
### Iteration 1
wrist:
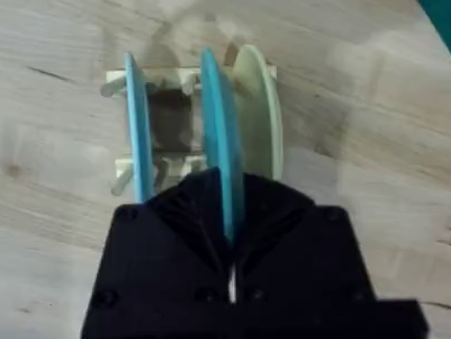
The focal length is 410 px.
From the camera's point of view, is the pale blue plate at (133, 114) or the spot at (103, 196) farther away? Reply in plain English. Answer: The spot at (103, 196), I'd say.
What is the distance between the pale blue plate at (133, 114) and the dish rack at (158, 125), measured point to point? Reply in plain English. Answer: That's roughly 10.0 cm.

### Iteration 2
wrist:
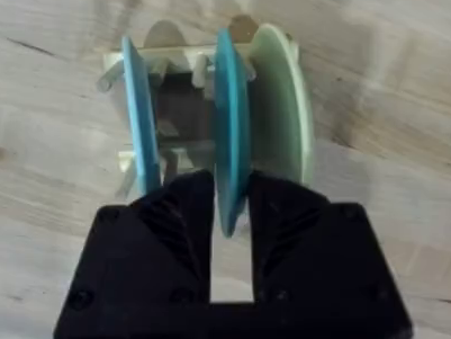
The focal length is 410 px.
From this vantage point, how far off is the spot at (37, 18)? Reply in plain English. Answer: Roughly 26.7 cm from the viewpoint.
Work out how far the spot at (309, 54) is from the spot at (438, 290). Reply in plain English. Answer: About 23.7 cm, straight-line.

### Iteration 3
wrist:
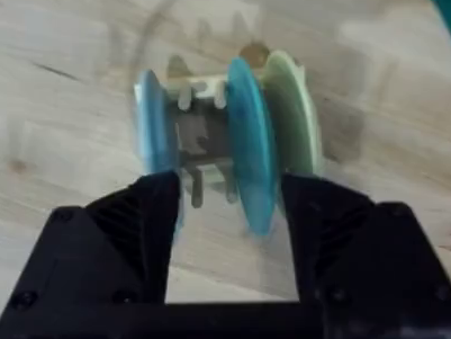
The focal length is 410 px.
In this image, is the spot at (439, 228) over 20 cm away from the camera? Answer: Yes
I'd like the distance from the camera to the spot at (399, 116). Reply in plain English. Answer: Roughly 32.9 cm from the viewpoint.
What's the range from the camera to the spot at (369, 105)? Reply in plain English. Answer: 32.5 cm, roughly.
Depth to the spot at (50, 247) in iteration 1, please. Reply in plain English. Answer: The depth is 35.5 cm.
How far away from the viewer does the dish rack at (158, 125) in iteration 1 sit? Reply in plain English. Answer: About 32.7 cm.
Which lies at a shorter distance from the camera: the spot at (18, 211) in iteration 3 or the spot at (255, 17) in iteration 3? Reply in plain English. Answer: It's the spot at (255, 17) in iteration 3.
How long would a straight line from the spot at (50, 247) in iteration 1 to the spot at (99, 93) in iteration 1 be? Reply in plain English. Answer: They're about 14.1 cm apart.
